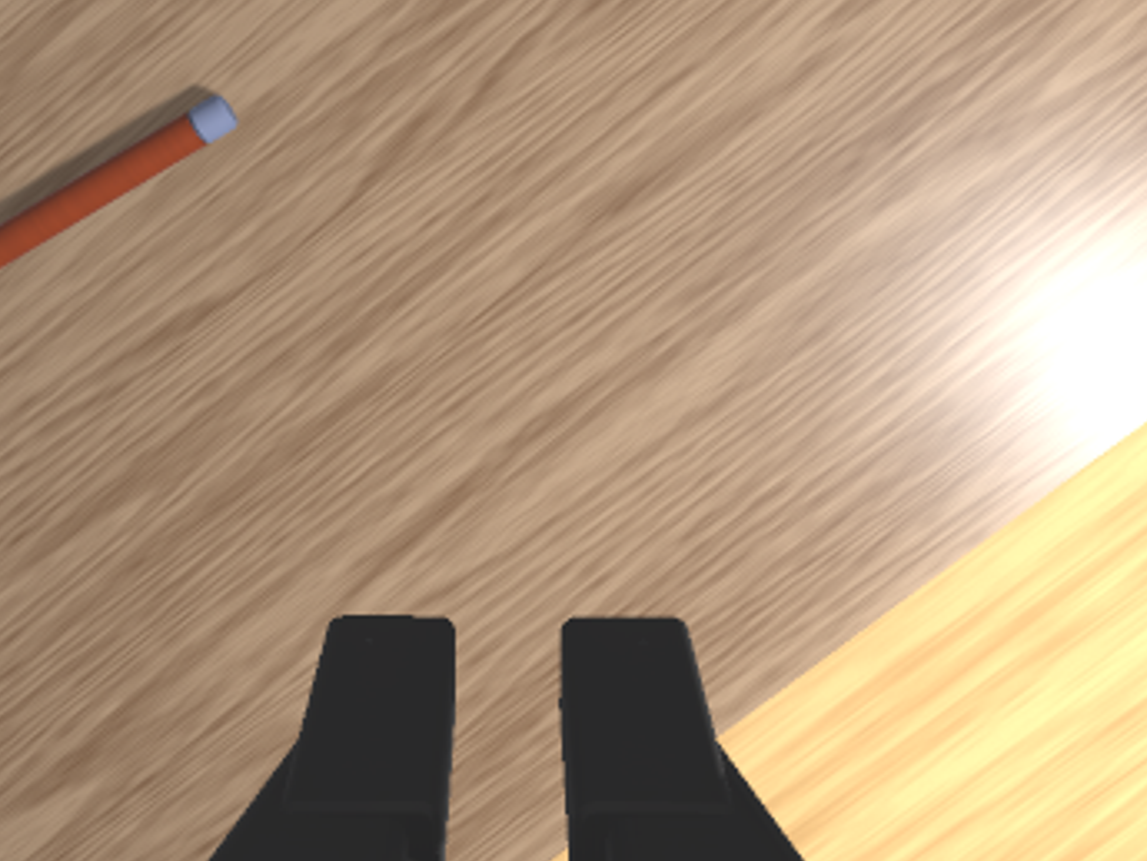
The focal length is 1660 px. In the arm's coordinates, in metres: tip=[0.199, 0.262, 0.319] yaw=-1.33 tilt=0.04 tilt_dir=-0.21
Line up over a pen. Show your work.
Pen: pixel (81, 197)
Going straight down, the gripper lands at: (488, 226)
Error right in the picture: about -0.092 m
Error up in the picture: about 0.007 m
Picture right, in the arm's axes = (cos(yaw), sin(yaw)) = (cos(-1.33), sin(-1.33)) = (0.238, -0.971)
Picture up, in the arm's axes = (-sin(yaw), cos(yaw)) = (0.971, 0.238)
Move = error right * picture right + error up * picture up = -0.092 * (0.238, -0.971) + 0.007 * (0.971, 0.238) = (-0.015, 0.091) m
New position = tip + move = (0.199, 0.262) + (-0.015, 0.091) = (0.184, 0.353) m
Length of the move = sqrt((-0.015)^2 + 0.091^2) = 0.092 m
Lined up before moving (within 0.02 m)? 0.092 >= 0.02, so no
